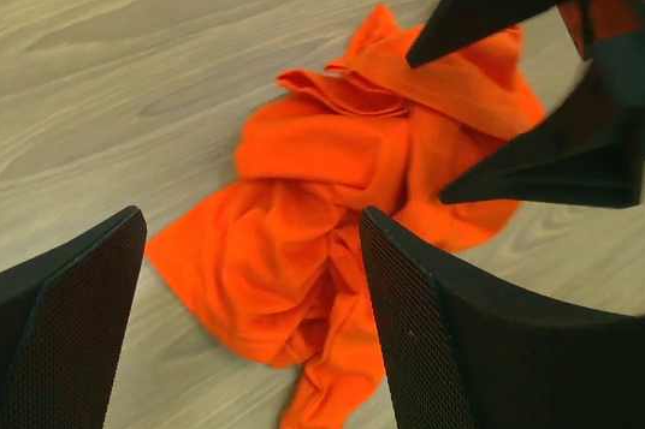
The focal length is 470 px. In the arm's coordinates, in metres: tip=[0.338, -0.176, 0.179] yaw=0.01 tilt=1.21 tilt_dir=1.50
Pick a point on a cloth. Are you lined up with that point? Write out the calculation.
Cloth: pixel (261, 261)
Spot straight below the gripper: (210, 258)
Offset right in the picture ≈ 0.028 m
Offset up in the picture ≈ -0.003 m
Picture right, in the arm's axes = (cos(yaw), sin(yaw)) = (cos(0.01), sin(0.01)) = (1.000, 0.010)
Picture up, in the arm's axes = (-sin(yaw), cos(yaw)) = (-0.010, 1.000)
Move = offset right · picture right + offset up · picture up = 0.028 · (1.000, 0.010) + (-0.003) · (-0.010, 1.000) = (0.028, -0.003) m
Goal = tip + move = (0.338, -0.176) + (0.028, -0.003) = (0.366, -0.179) m
Length of the move = √(0.028² + (-0.003)²) = 0.028 m
Lined up (within 0.02 m)? 0.028 ≥ 0.02, so no
